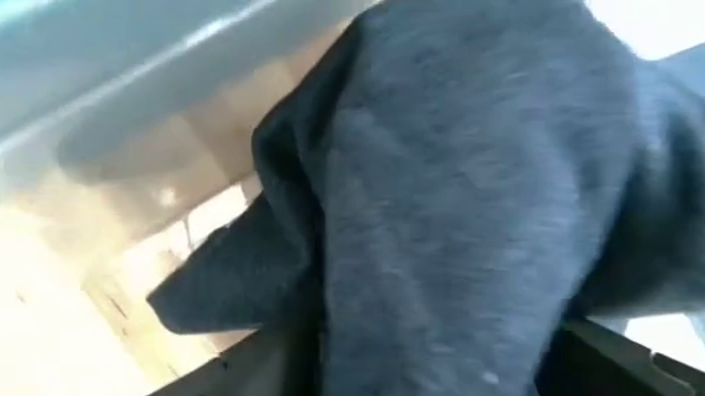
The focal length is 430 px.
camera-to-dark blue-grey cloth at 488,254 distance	7.4 centimetres.
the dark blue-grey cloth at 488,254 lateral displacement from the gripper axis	Right by 0.7 centimetres.
